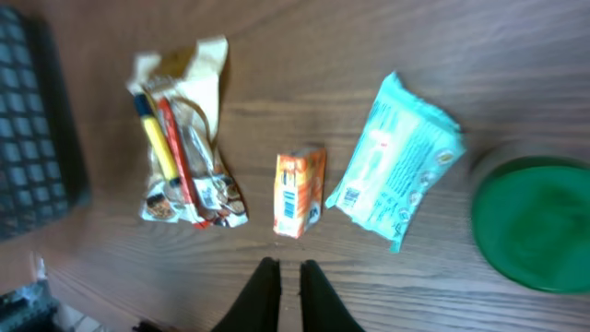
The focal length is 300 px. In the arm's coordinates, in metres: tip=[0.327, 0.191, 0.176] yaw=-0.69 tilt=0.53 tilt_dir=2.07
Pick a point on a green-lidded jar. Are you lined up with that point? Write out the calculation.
Green-lidded jar: at (531, 181)
Spot straight below the gripper: (393, 166)
Offset right in the image: about 0.075 m
Offset up in the image: about 0.016 m (measured parallel to the ground, though from here the point appears below the landing spot)
Image right, in the arm's axes = (cos(yaw), sin(yaw)) = (cos(-0.69), sin(-0.69)) = (0.771, -0.637)
Image up, in the arm's axes = (-sin(yaw), cos(yaw)) = (0.637, 0.771)
Move = offset right * image right + offset up * image up = 0.075 * (0.771, -0.637) + 0.016 * (0.637, 0.771) = (0.068, -0.035) m
New position = tip + move = (0.327, 0.191) + (0.068, -0.035) = (0.395, 0.156) m
Length of the move = sqrt(0.068^2 + (-0.035)^2) = 0.076 m
Lined up (within 0.02 m)? 0.076 >= 0.02, so no
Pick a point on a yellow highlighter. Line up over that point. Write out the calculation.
Yellow highlighter: at (159, 142)
Spot straight below the gripper: (393, 166)
Offset right in the image: about -0.252 m
Offset up in the image: about 0.001 m
Image right, in the arm's axes = (cos(yaw), sin(yaw)) = (cos(-0.69), sin(-0.69)) = (0.771, -0.637)
Image up, in the arm's axes = (-sin(yaw), cos(yaw)) = (0.637, 0.771)
Move = offset right * image right + offset up * image up = -0.252 * (0.771, -0.637) + 0.001 * (0.637, 0.771) = (-0.194, 0.161) m
New position = tip + move = (0.327, 0.191) + (-0.194, 0.161) = (0.133, 0.352) m
Length of the move = sqrt((-0.194)^2 + 0.161^2) = 0.252 m
Lined up already (within 0.02 m)? 0.252 >= 0.02, so no
